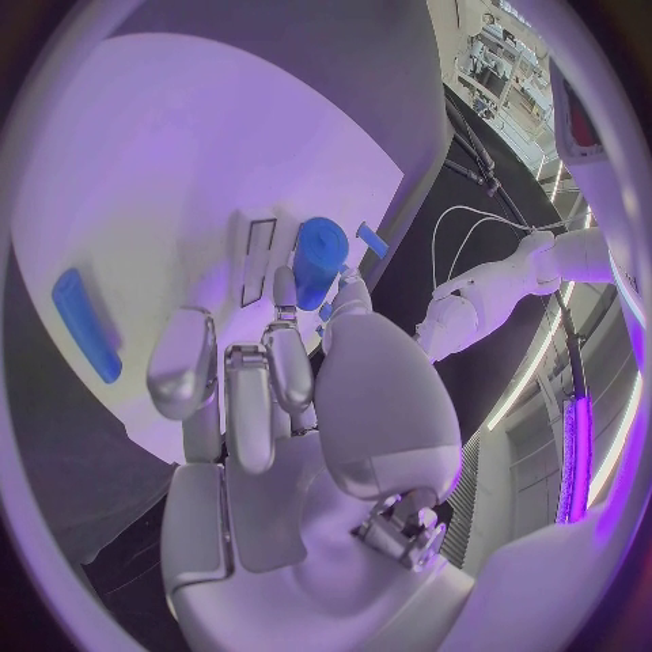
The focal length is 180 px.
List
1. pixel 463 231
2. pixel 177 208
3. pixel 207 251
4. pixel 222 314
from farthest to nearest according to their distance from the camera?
pixel 463 231, pixel 222 314, pixel 207 251, pixel 177 208

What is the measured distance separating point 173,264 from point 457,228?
2.543 ft

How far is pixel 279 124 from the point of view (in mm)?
73

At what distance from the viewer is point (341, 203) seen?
164 millimetres

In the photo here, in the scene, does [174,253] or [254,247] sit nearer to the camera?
[174,253]

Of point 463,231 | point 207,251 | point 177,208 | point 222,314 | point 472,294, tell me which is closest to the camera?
point 177,208

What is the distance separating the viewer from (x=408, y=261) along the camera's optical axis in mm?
677

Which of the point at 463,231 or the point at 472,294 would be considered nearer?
the point at 472,294

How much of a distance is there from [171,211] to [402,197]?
14.95 inches

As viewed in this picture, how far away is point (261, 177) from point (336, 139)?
6.4cm

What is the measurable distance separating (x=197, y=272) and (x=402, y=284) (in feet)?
2.557

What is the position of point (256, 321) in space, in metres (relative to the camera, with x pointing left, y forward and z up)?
(0.063, 0.173, 0.003)

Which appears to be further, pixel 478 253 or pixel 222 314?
pixel 478 253

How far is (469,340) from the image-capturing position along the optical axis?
274mm

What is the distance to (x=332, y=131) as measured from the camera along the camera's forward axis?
0.326ft

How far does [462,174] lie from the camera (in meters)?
0.437

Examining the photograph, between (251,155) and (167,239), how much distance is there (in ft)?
0.173

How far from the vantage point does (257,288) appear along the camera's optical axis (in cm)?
12.7

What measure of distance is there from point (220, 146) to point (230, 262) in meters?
0.058

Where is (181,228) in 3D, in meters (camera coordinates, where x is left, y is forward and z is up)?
(0.066, 0.068, 0.037)

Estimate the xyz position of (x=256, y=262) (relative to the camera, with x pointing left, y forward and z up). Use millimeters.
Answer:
(41, 111, 32)

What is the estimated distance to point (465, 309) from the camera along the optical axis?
26.8 cm

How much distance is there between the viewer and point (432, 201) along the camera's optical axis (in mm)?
535
